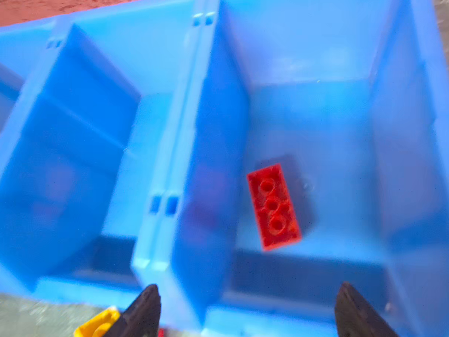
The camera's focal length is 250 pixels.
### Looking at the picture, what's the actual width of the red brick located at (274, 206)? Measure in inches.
1.3

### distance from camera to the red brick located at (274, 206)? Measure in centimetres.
21.8

